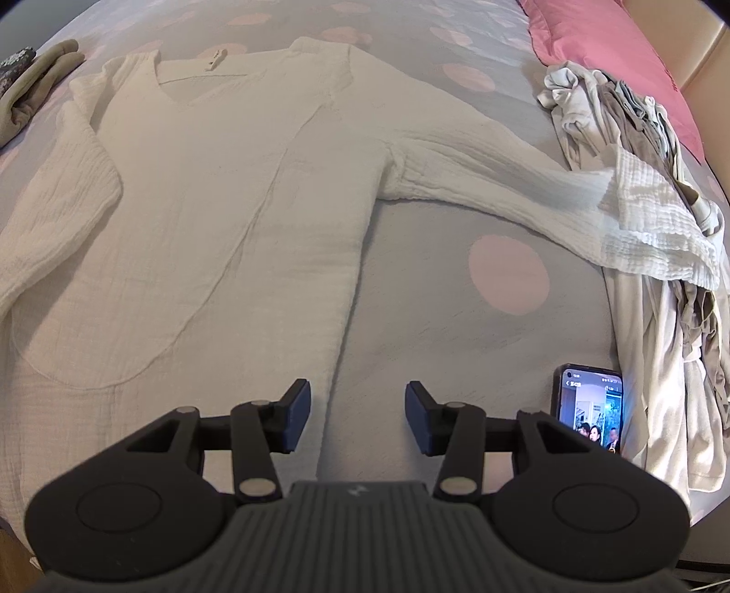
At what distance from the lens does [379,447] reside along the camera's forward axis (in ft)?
0.646

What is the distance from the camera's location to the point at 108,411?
181mm

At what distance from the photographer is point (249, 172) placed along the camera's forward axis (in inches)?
10.15

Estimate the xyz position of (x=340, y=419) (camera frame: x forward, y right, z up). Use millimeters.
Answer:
(200, -11, -67)

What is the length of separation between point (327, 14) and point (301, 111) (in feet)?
1.086

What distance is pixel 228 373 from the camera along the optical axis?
20.1 centimetres

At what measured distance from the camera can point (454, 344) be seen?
0.226 metres

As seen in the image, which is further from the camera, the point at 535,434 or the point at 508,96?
the point at 508,96

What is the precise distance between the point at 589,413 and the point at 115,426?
0.338 m

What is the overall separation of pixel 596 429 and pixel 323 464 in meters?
0.201

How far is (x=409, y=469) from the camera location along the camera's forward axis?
0.635 ft

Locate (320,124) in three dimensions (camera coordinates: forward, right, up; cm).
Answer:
(28.6, -3.6, 17.1)

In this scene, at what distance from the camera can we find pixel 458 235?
26.0cm

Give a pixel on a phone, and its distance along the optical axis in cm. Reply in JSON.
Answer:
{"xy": [591, 406], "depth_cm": 20.9}

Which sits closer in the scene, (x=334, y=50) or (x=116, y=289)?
(x=116, y=289)

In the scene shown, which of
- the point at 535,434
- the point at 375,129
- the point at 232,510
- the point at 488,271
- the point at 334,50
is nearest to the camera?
the point at 232,510

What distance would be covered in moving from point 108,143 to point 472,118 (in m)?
0.405

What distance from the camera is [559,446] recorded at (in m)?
0.075
